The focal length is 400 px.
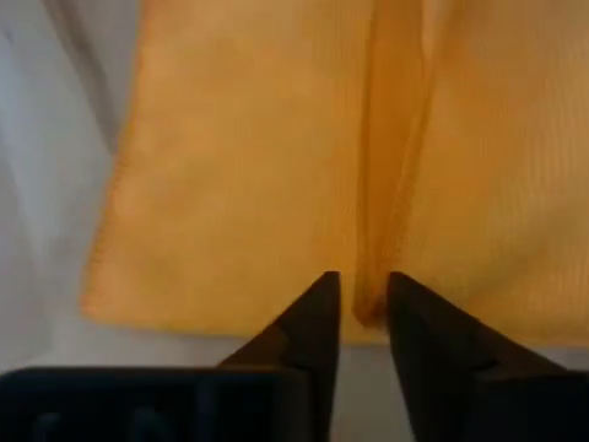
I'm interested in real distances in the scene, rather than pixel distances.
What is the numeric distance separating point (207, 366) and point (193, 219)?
5.1cm

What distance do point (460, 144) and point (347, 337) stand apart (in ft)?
0.241

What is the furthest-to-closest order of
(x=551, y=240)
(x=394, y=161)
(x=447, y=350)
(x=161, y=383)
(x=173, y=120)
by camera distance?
(x=173, y=120) > (x=394, y=161) > (x=551, y=240) > (x=447, y=350) > (x=161, y=383)

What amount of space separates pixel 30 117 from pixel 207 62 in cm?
9.1

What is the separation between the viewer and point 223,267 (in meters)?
0.139

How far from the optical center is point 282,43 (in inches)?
6.24

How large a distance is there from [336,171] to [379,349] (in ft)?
0.199

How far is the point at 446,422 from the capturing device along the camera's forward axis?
0.065 m

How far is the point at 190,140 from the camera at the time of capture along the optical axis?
0.157 metres

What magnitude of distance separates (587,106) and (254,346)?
0.421 feet

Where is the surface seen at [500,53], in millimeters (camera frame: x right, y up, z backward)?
(72, 59, -132)

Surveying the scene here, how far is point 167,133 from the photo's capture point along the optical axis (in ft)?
0.528

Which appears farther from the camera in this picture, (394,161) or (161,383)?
(394,161)

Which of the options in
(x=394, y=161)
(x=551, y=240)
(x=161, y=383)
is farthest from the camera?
(x=394, y=161)

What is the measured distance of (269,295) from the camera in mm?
132

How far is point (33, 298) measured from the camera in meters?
0.161

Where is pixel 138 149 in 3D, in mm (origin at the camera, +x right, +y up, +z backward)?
(-61, 28, -162)

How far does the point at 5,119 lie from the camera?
0.646ft

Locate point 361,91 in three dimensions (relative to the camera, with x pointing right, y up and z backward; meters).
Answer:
(0.025, 0.047, -0.144)

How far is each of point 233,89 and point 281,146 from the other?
1.32 inches

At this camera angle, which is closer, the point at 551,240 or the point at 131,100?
the point at 551,240

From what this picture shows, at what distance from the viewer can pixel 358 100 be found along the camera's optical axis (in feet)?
0.470

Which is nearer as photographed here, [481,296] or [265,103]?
[481,296]
